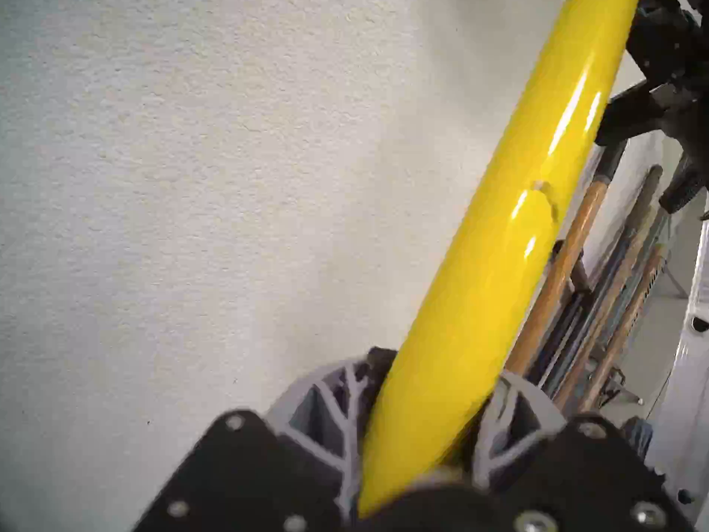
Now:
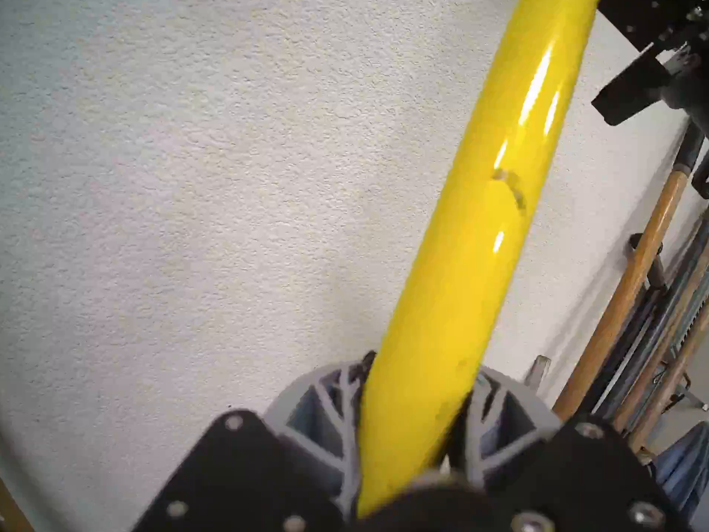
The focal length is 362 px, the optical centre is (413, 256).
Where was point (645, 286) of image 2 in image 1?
[570, 288]
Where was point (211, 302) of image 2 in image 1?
[124, 317]
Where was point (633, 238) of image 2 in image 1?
[557, 244]
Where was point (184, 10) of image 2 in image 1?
[98, 28]
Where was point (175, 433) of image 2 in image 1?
[98, 449]
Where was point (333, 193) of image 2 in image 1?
[247, 205]
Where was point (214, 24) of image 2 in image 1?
[126, 41]
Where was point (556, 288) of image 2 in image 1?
hidden
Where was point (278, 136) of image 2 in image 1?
[188, 150]
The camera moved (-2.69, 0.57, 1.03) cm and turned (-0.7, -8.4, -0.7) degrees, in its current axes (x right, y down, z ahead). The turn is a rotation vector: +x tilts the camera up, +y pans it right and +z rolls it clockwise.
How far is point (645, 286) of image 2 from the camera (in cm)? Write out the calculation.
In image 1: (570, 288)
Lens distortion: too large to triangulate
Depth ≈ 76.1 cm
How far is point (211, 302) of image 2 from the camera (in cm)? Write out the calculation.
In image 1: (124, 317)
Lens distortion: too large to triangulate
Depth ≈ 27.8 cm
